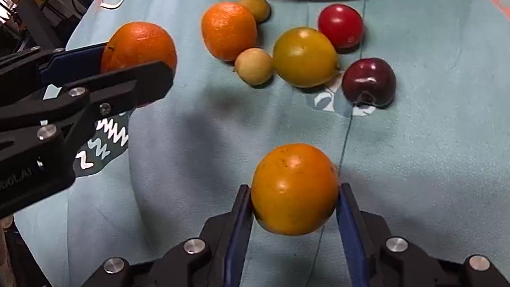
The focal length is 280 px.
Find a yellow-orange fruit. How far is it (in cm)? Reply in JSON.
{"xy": [295, 188], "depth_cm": 9.9}
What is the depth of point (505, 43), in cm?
15.2
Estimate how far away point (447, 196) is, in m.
0.134
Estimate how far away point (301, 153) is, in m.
0.107
